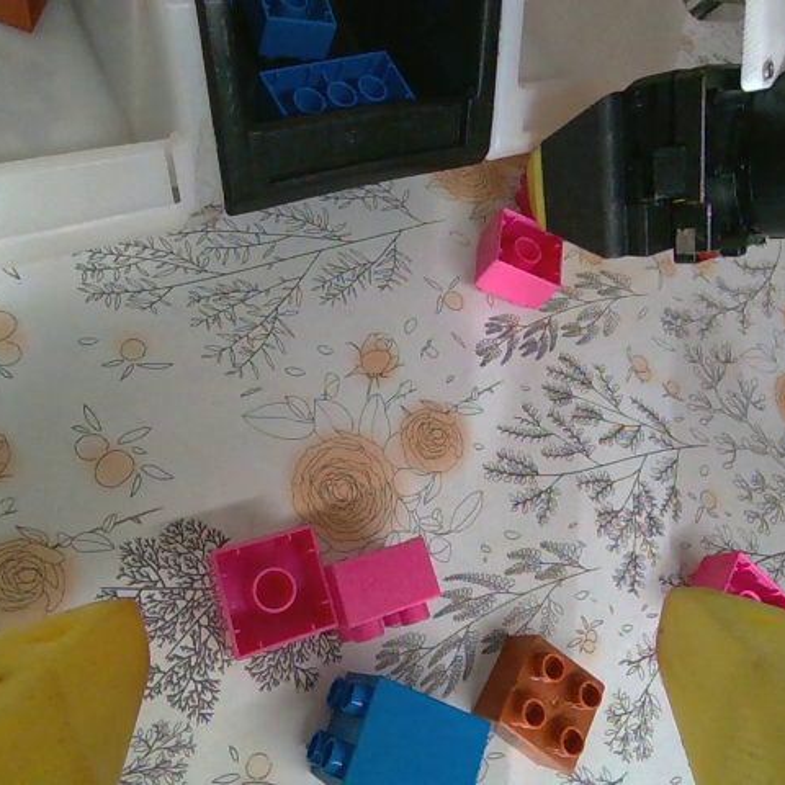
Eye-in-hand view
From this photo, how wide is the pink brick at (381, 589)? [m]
0.03 metres
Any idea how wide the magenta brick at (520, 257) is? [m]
0.04 metres
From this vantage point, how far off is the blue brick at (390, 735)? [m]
0.18 metres
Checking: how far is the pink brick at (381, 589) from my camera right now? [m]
0.19 metres
